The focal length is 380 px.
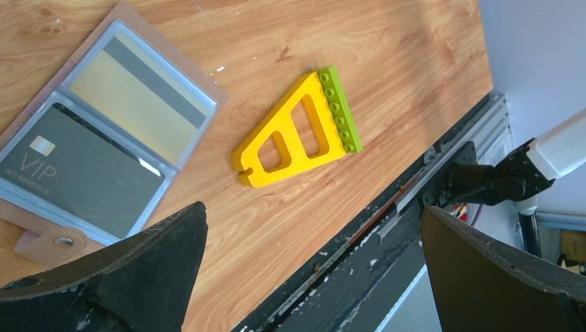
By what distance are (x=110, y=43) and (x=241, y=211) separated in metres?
0.168

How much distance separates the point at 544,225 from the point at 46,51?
3.219 ft

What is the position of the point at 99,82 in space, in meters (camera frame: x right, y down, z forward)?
(-0.127, -0.055, 0.255)

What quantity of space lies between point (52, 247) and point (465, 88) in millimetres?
640

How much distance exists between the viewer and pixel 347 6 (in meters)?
0.434

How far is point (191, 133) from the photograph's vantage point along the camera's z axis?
299 mm

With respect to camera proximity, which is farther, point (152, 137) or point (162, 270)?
point (152, 137)

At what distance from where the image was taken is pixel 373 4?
46.8 centimetres

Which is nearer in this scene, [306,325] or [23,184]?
[23,184]

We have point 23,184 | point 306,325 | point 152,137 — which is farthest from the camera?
point 306,325

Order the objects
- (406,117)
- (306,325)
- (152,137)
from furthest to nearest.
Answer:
(406,117)
(306,325)
(152,137)

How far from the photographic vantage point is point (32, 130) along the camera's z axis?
233mm

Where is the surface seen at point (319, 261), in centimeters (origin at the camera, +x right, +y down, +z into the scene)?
(3.1, 10.7, 42.0)

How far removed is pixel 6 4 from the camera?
0.232m

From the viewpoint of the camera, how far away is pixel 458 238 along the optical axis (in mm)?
108

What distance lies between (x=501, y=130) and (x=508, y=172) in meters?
0.303

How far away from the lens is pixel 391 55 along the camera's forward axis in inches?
19.44

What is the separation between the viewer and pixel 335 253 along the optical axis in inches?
17.14

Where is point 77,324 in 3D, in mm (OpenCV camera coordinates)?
(-39, 29, 70)

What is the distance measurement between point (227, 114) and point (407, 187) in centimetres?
30.6

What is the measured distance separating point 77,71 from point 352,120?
0.249m

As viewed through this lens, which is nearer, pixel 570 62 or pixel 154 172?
pixel 154 172

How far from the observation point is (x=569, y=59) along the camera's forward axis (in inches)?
25.88
